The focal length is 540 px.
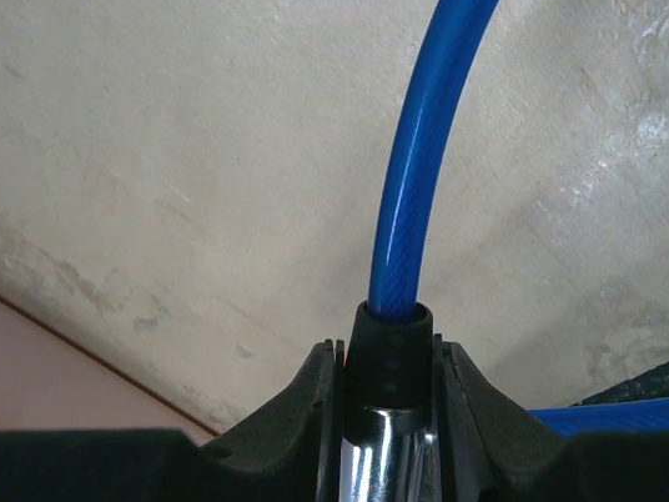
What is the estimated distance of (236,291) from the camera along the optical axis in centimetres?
37.5

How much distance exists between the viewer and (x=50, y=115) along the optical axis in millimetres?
330

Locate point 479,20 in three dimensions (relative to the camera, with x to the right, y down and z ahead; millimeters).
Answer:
(31, -48, 111)

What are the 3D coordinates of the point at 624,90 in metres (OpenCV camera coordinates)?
(0.103, -0.057, 0.182)

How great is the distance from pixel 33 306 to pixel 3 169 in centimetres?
18.6

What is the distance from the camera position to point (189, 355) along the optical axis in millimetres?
473

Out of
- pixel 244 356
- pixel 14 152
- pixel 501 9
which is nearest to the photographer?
pixel 501 9

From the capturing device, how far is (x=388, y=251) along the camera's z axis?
0.12 meters

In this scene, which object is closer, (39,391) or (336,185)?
(336,185)

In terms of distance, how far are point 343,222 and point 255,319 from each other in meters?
0.13

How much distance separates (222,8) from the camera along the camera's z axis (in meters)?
0.23

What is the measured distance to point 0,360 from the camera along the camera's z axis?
1.669ft

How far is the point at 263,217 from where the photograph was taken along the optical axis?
312mm

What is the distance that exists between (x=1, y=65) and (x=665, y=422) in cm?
35.9

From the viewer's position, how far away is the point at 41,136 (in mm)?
348

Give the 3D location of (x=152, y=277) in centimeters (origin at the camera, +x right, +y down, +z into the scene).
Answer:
(-12.9, 1.9, 40.8)

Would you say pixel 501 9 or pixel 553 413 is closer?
pixel 553 413

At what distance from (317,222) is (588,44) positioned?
0.16 metres

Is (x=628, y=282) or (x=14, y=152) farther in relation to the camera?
(x=14, y=152)

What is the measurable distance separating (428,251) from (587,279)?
79 mm

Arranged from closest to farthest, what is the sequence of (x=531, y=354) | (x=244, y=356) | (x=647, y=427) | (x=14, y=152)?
(x=647, y=427) → (x=531, y=354) → (x=14, y=152) → (x=244, y=356)

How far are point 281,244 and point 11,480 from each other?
287 millimetres

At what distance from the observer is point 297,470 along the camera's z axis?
0.07m
